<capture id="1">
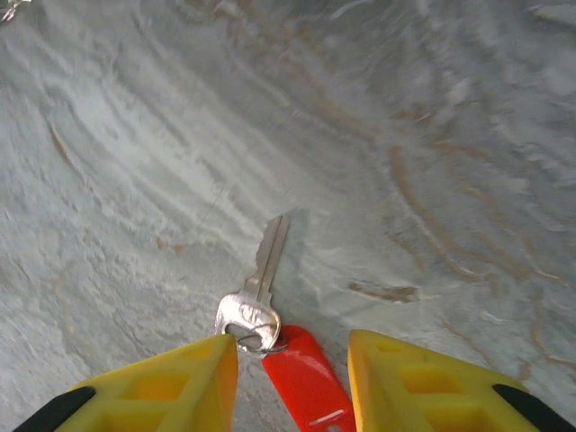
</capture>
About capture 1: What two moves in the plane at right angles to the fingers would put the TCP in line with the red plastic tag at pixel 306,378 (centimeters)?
The planar move that aligns the end effector with the red plastic tag at pixel 306,378 is 0.5 cm to the right and 3.5 cm down.
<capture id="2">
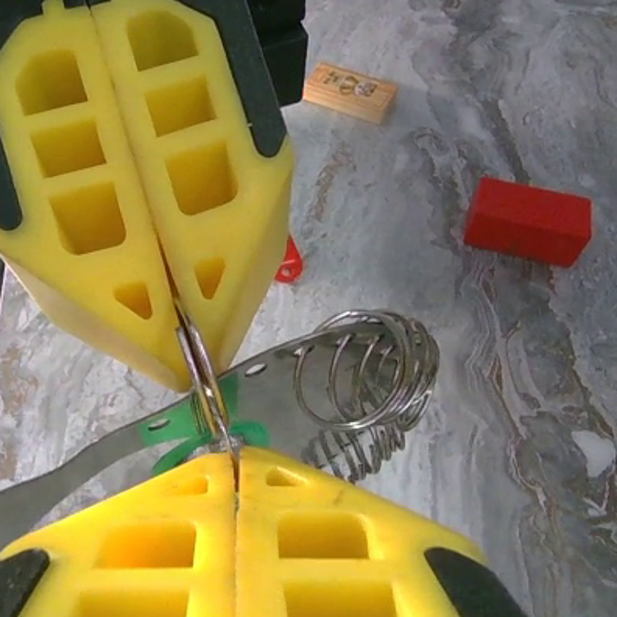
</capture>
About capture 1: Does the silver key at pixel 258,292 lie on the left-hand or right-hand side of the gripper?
Horizontally, the silver key at pixel 258,292 is offset from the gripper to the left.
